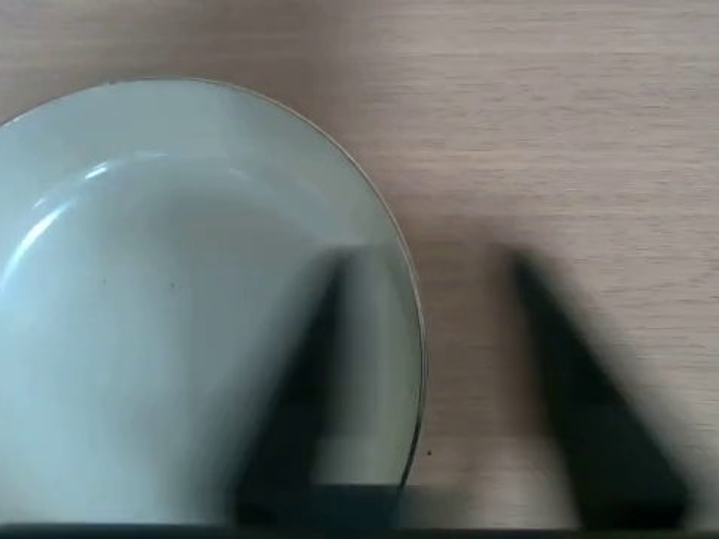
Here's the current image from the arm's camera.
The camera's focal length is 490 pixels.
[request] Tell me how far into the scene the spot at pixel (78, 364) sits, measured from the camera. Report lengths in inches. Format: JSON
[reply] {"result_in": 5.8}
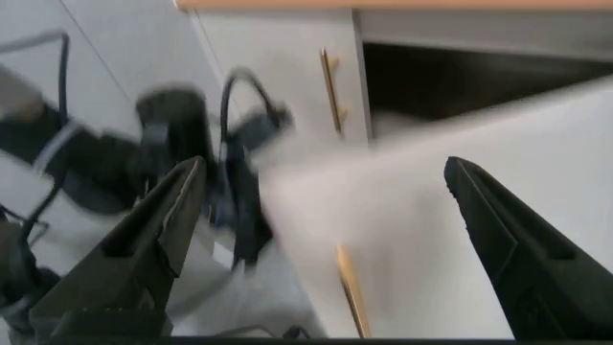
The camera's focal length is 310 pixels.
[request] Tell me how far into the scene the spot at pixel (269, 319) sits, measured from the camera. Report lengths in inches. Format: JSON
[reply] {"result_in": 36.8}
